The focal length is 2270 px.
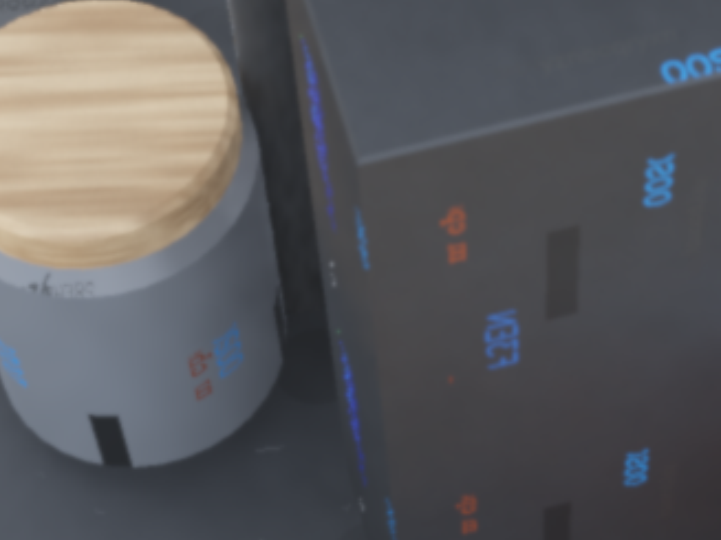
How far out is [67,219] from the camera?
49.9 cm

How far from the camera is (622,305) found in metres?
0.426

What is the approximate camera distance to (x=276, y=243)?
0.582 meters

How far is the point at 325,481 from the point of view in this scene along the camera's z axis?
57.8 centimetres

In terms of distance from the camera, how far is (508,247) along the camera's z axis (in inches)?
15.75
